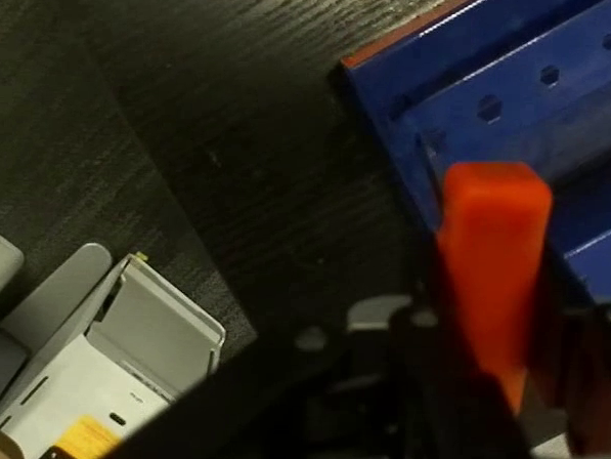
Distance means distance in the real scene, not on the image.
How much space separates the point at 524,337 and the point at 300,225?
19.1 cm

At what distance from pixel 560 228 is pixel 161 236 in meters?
1.125

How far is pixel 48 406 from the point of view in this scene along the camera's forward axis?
1.044 meters

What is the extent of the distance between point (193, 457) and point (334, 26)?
24.5 centimetres

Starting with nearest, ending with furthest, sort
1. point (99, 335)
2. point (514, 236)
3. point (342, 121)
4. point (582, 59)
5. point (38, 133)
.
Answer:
point (514, 236)
point (582, 59)
point (342, 121)
point (99, 335)
point (38, 133)

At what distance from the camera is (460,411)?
97mm

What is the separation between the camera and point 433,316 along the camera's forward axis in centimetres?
12.8

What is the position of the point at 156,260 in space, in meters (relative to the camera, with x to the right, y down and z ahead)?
(-0.264, 0.056, 1.358)

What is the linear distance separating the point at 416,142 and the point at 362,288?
0.361 ft

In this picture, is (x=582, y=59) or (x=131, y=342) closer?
(x=582, y=59)

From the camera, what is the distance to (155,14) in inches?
12.28

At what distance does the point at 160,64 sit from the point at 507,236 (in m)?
0.211

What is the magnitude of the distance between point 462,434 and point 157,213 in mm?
1273

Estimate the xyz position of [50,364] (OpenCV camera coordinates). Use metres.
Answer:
(-0.340, 0.182, 1.030)

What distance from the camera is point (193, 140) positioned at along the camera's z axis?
0.326 meters

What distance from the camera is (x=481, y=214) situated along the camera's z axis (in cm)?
14.4

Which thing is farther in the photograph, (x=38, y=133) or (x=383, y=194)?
(x=38, y=133)

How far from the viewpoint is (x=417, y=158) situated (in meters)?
0.251

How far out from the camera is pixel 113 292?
47.13 inches

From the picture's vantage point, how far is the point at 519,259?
147mm

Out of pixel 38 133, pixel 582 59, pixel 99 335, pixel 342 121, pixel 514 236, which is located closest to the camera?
pixel 514 236

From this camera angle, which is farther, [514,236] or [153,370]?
[153,370]

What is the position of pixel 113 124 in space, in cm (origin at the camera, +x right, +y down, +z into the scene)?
(-32.0, -17.5, 128.6)
